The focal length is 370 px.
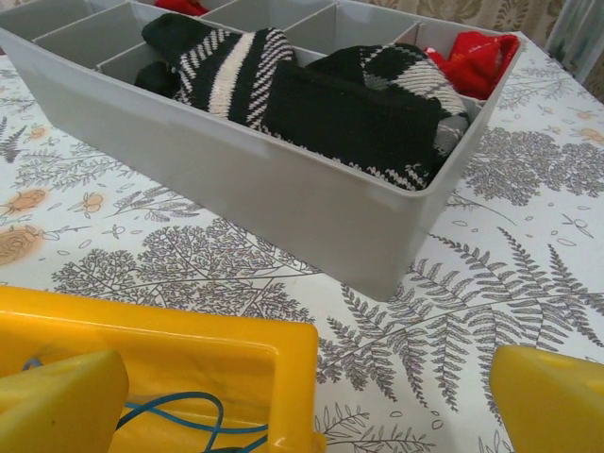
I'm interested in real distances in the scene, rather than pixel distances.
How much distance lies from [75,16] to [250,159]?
226 mm

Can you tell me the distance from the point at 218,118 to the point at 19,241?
15.7 cm

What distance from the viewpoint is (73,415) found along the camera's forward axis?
0.074m

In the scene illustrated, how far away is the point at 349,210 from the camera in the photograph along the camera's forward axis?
152 mm

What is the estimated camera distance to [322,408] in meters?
0.156

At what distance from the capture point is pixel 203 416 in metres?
0.146

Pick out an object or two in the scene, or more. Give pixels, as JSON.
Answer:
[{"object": "tray", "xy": [171, 330]}]

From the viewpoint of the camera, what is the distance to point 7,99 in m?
0.325

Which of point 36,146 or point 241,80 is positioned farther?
point 36,146

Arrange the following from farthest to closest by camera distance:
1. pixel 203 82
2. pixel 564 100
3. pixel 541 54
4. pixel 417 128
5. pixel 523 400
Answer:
pixel 541 54
pixel 564 100
pixel 203 82
pixel 417 128
pixel 523 400

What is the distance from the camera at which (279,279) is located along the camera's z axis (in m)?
0.199

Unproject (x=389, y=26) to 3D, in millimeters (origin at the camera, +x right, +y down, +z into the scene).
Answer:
(55, -131, 240)

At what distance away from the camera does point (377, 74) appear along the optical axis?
17.6 centimetres

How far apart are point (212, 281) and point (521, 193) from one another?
202 millimetres

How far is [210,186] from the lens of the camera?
206 mm

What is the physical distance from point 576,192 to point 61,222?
330 mm

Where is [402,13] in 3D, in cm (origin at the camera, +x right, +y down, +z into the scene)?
(6.3, -13.7, 23.5)

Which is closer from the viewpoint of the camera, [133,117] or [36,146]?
[133,117]
